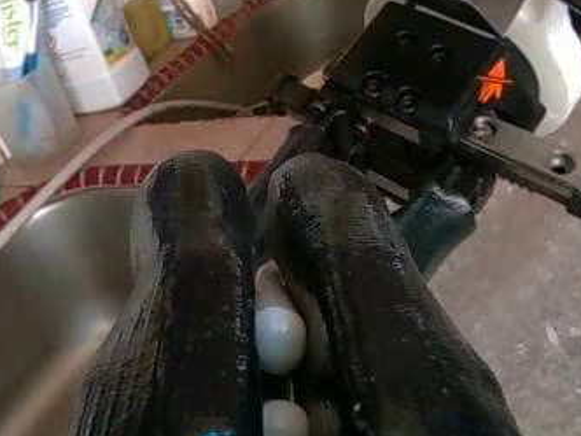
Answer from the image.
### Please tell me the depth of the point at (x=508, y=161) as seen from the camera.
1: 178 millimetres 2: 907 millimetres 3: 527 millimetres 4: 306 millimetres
1

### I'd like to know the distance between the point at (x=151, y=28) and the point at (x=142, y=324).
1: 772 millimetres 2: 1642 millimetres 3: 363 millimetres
1

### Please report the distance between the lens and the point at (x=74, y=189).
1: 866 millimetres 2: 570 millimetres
2

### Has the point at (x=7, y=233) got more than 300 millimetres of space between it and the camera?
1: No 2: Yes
2

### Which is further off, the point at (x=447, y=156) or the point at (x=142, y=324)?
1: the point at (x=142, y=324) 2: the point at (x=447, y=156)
2

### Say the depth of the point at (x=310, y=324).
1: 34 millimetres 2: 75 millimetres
2

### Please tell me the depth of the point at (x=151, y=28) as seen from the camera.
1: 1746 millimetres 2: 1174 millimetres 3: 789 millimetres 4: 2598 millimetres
3

